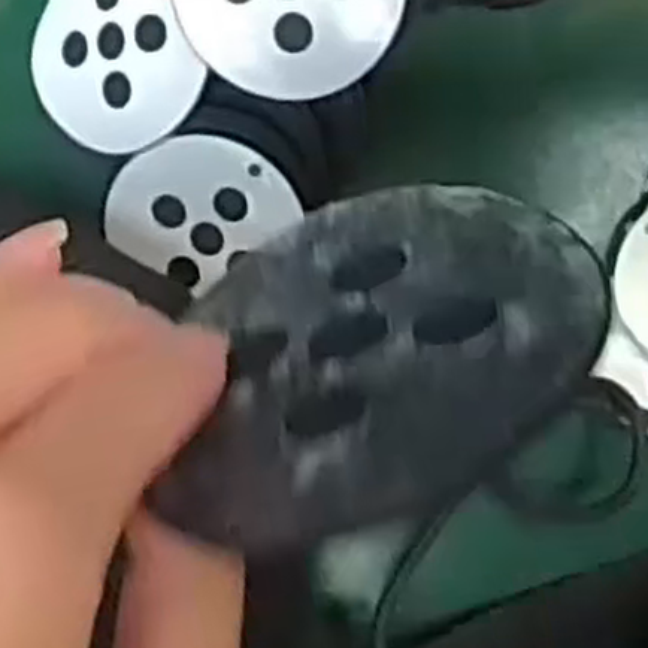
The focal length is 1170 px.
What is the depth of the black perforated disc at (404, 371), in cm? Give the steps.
Opposite edges: (147, 490), (592, 367)
Real size ~ 5.7 cm
Apparent size = sqrt((592 - 147)**2 + (490 - 367)**2) = 462 px
Distance = focal length * real size / apparent size = 1170 * 5.7 / 462 = 14.4 cm
